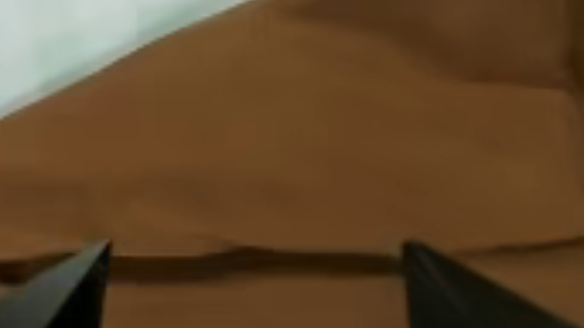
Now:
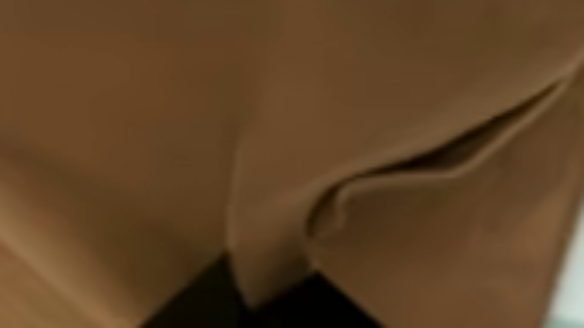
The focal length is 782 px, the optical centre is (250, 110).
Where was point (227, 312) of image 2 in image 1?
on the gripper
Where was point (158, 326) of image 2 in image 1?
on the gripper
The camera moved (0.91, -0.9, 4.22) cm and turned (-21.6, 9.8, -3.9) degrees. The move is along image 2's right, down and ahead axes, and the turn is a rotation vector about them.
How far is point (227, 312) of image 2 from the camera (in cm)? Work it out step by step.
Match in image 1: it moves with the camera, so can't triangulate
Depth by eye ~ 14.8 cm
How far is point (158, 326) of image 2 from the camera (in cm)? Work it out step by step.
Match in image 1: it moves with the camera, so can't triangulate
Depth by eye ~ 14.1 cm
